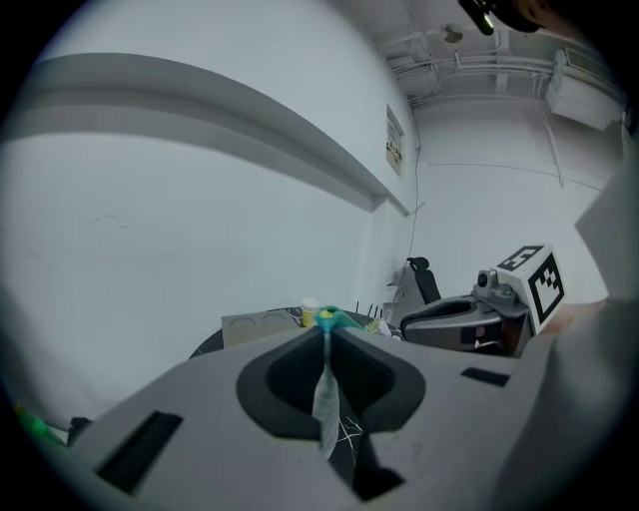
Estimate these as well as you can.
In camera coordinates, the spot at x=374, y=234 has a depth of 118.3cm.
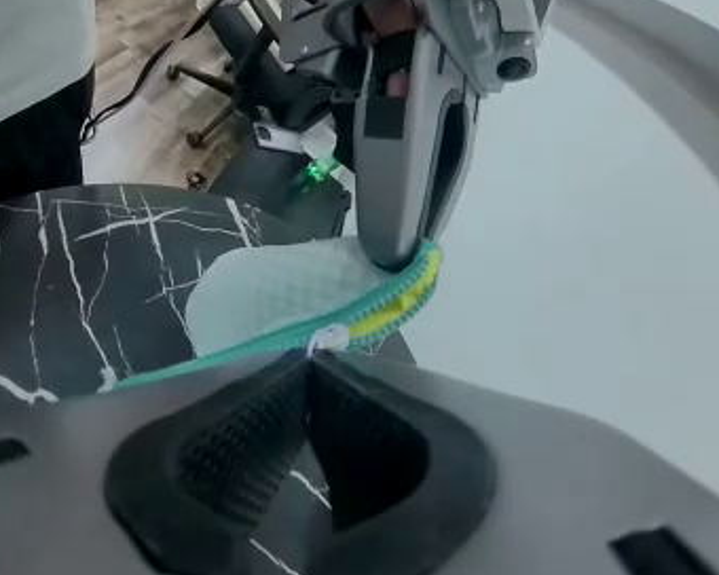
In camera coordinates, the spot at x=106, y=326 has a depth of 24.5cm.
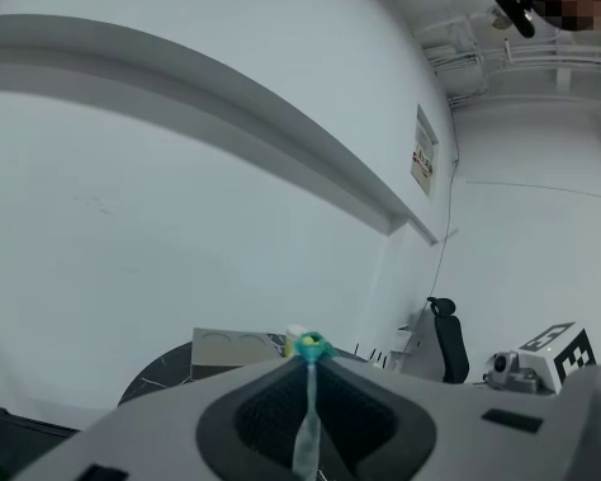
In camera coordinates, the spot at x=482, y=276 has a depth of 119.5cm.
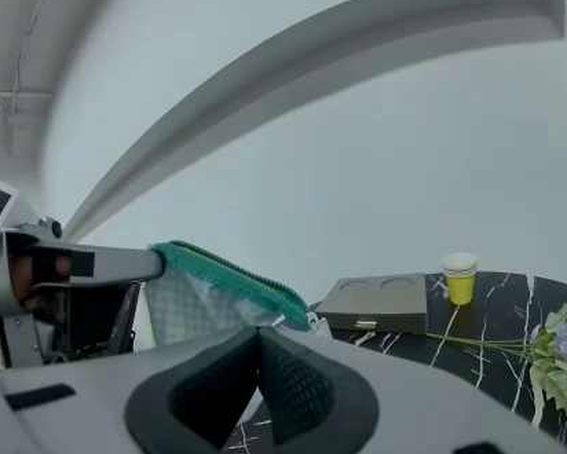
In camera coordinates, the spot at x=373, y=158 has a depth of 57.4cm.
